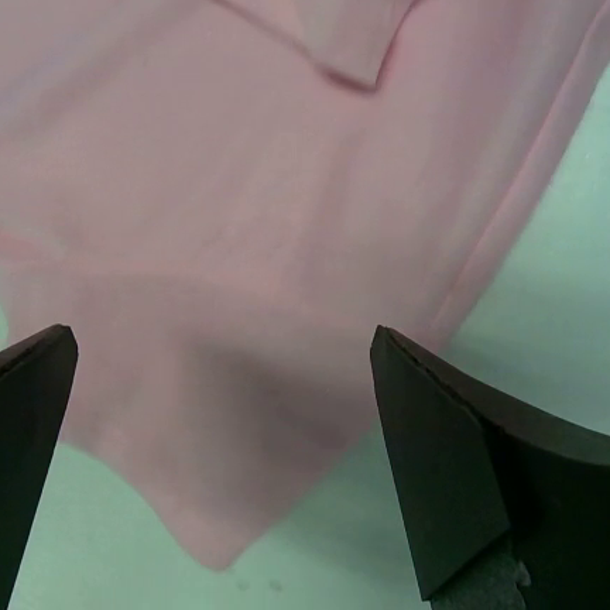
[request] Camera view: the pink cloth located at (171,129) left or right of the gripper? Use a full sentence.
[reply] Compared with the jaws, the pink cloth located at (171,129) is off to the left.
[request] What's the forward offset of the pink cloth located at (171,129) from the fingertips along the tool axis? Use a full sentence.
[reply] Moving straight along its axis, the tool tip reaches the level of the pink cloth located at (171,129) after 10.0 cm.
